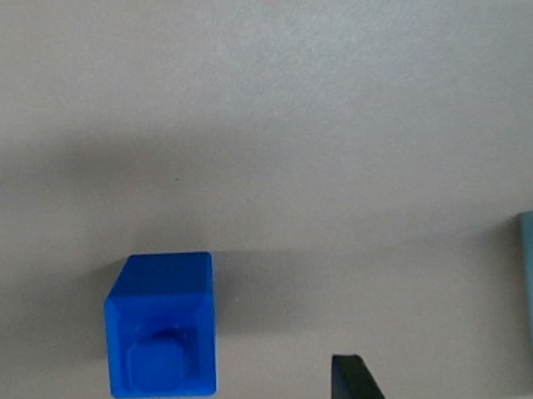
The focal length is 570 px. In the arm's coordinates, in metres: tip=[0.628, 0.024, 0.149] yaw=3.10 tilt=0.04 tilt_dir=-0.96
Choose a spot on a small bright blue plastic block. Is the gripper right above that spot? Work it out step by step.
Small bright blue plastic block: at (159, 303)
Going straight down, the gripper lands at: (193, 228)
Error right in the picture ≈ -0.012 m
Error up in the picture ≈ -0.019 m
Picture right, in the arm's axes = (cos(yaw), sin(yaw)) = (cos(3.10), sin(3.10)) = (-0.999, 0.042)
Picture up, in the arm's axes = (-sin(yaw), cos(yaw)) = (-0.042, -0.999)
Move = error right · picture right + error up · picture up = -0.012 · (-0.999, 0.042) + (-0.019) · (-0.042, -0.999) = (0.013, 0.018) m
Goal = tip + move = (0.628, 0.024) + (0.013, 0.018) = (0.641, 0.042) m
Distance to move = √(0.013² + 0.018²) = 0.022 m
Lined up (within 0.02 m)? 0.022 ≥ 0.02, so no
